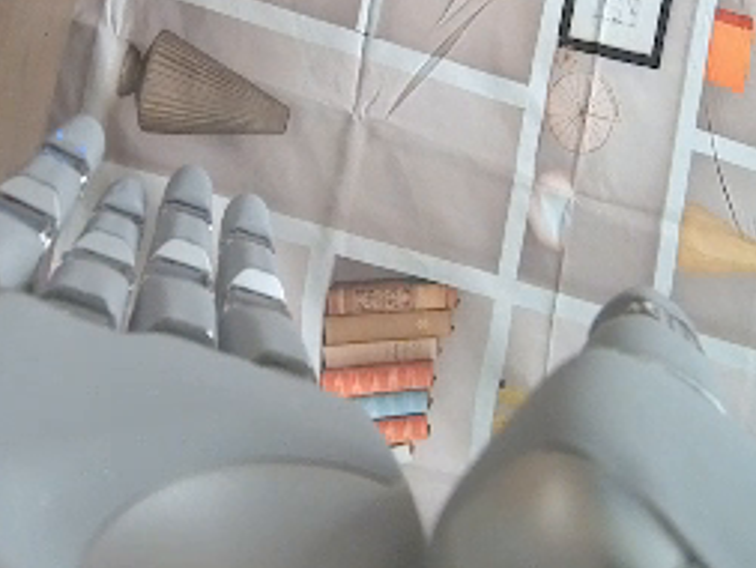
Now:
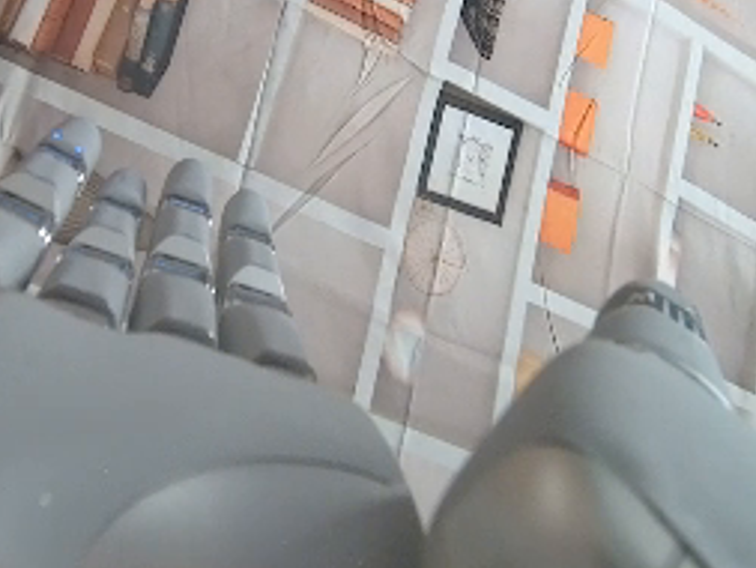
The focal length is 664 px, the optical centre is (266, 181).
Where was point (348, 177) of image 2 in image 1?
[479, 33]
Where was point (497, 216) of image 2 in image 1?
[653, 59]
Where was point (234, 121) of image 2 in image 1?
out of view
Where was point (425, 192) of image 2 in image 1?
[568, 40]
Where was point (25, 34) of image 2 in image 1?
out of view
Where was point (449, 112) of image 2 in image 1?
out of view
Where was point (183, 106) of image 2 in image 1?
out of view
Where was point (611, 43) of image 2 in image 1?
out of view
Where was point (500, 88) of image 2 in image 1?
out of view
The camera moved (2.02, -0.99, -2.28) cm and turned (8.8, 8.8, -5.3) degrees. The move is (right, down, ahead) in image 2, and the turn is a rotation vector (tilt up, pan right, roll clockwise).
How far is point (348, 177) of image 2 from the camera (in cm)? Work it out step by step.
Match in image 1: (479, 33)
Lens distortion: small, but non-square pixels can throw off triangulation
Depth by eye ≈ 60.8 cm
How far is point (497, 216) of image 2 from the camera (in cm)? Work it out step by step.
Match in image 1: (653, 59)
Lens distortion: small, but non-square pixels can throw off triangulation
Depth by eye ≈ 64.5 cm
